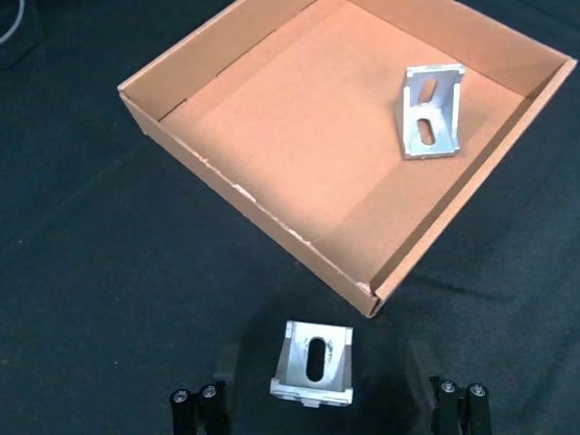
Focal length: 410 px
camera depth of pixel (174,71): 10.8 inches
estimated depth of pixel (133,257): 9.7 inches
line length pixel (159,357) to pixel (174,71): 7.1 inches
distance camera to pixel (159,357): 8.6 inches
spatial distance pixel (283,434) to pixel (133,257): 5.2 inches
